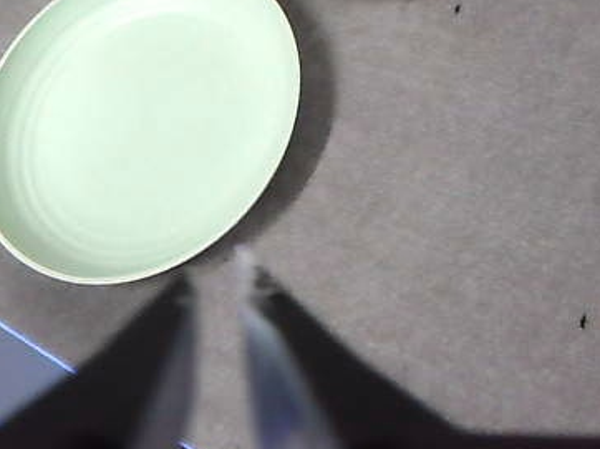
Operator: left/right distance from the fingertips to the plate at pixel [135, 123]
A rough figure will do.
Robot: 0.05 m left
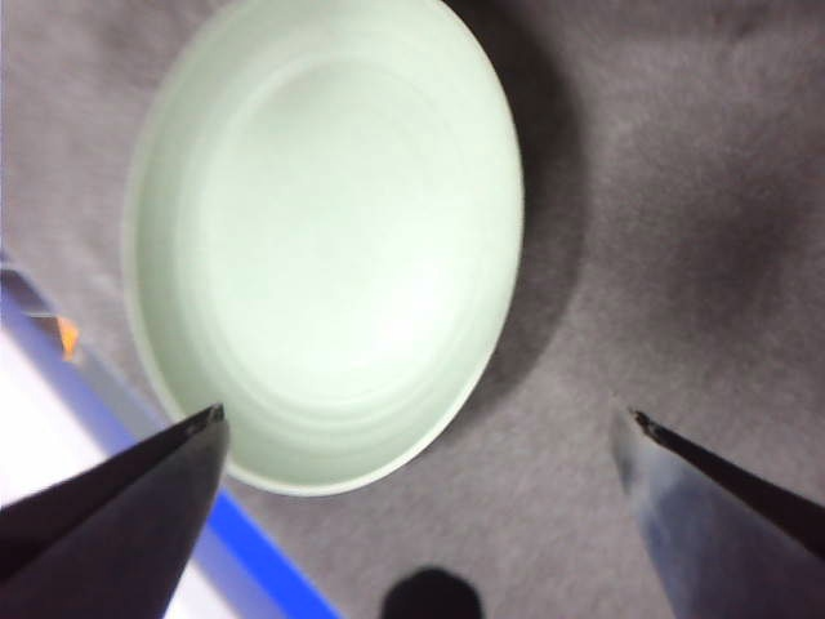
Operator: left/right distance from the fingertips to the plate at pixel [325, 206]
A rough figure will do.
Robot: 0.04 m left
